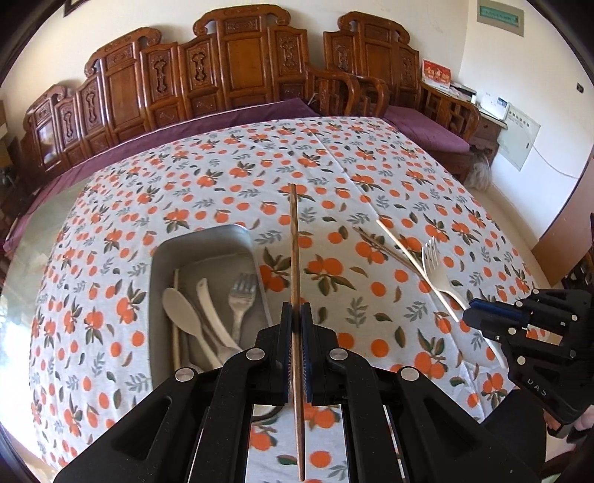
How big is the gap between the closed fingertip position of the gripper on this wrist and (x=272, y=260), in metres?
0.166

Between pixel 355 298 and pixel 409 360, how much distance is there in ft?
0.325

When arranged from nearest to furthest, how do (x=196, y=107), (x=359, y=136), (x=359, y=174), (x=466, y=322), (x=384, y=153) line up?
1. (x=466, y=322)
2. (x=359, y=174)
3. (x=384, y=153)
4. (x=359, y=136)
5. (x=196, y=107)

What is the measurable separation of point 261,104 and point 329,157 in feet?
2.912

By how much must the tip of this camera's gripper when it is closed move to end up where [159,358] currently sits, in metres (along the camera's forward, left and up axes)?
(0.043, 0.131, -0.067)

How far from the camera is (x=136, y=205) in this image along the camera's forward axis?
36.7cm

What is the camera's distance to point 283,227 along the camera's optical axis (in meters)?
0.328

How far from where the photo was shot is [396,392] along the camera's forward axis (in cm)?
6.3

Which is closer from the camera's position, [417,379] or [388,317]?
[417,379]

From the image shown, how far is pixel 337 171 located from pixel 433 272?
10.24 inches

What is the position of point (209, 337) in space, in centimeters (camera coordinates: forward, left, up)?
(21.5, 9.2, -8.8)

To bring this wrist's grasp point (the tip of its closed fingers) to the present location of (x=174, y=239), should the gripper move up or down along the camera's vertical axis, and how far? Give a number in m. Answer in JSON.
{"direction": "up", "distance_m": 0.050}

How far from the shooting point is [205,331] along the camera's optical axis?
0.719 feet

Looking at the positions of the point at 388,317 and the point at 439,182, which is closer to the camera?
the point at 388,317

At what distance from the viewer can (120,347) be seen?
0.206 meters

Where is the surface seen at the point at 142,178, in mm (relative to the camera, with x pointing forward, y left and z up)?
(427, 361, 174)

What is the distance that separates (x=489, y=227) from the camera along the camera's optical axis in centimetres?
34.6

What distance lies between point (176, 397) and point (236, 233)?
0.731 ft

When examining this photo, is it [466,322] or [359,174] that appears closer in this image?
[466,322]

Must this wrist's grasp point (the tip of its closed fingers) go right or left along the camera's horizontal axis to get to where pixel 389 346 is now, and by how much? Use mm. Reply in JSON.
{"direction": "right", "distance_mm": 103}

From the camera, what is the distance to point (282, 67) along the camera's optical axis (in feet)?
3.053

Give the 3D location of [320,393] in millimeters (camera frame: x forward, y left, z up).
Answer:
(65, -8, -46)

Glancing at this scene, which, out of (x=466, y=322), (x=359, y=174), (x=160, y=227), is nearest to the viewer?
(x=466, y=322)

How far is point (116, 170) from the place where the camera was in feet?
1.546

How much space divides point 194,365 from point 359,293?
0.670ft

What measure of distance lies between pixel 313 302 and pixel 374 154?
15.50 inches

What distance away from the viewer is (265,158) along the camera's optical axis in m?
0.450
